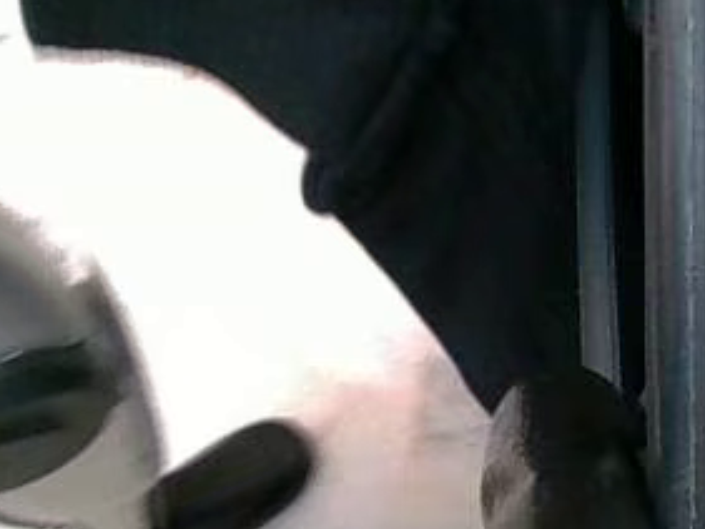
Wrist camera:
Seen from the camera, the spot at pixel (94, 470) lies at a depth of 45 cm.
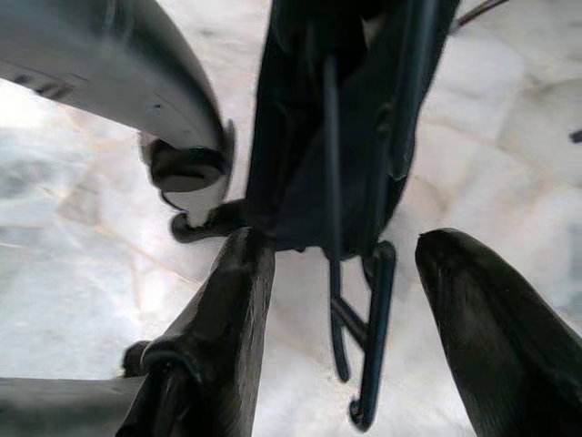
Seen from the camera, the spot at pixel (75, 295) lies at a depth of 67 cm.
